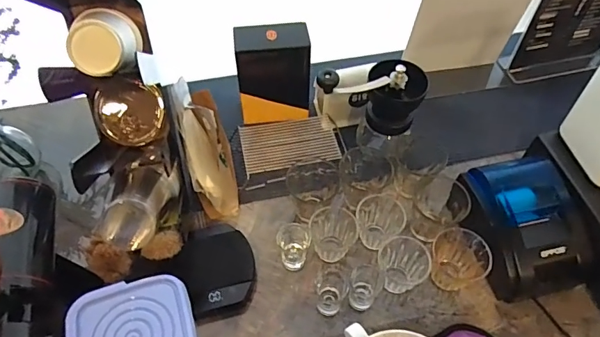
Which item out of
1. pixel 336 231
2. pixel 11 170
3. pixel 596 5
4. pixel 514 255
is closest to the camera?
pixel 514 255

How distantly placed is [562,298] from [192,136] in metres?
0.575

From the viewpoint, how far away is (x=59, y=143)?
771 mm

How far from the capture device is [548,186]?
0.583 metres

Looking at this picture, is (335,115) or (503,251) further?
(335,115)

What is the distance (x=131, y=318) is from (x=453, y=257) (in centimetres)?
44.1

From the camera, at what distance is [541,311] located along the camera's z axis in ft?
1.950

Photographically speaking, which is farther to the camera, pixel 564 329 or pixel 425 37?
pixel 425 37

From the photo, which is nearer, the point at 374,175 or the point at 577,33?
the point at 374,175

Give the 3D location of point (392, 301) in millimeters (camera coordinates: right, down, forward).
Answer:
(130, 185, 614)

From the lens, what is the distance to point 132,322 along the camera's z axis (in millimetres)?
401

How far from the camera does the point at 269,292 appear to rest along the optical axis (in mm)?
622

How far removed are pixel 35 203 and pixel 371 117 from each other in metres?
0.463

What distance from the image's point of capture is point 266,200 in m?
0.712

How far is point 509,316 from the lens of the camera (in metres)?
0.592

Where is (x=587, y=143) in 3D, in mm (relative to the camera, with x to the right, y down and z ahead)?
(378, -33, 579)

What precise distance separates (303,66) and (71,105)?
421 mm

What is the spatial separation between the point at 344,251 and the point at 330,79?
24.1 cm

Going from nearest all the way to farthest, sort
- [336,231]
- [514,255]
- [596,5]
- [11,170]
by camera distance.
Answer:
[514,255] < [336,231] < [11,170] < [596,5]

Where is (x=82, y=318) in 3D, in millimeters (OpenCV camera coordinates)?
(-198, 136, 400)

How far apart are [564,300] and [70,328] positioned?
0.616m

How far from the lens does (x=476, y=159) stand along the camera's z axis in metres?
0.735

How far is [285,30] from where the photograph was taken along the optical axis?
0.692m
